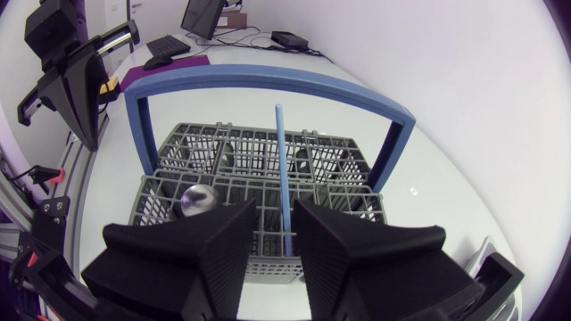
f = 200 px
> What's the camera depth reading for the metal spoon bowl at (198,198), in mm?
It's 131 millimeters away.
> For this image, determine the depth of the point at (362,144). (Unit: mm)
439 millimeters from the camera.
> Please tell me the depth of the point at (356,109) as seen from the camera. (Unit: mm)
Estimated at 560 millimeters.
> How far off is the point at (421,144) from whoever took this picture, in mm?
Looks like 479 millimeters.
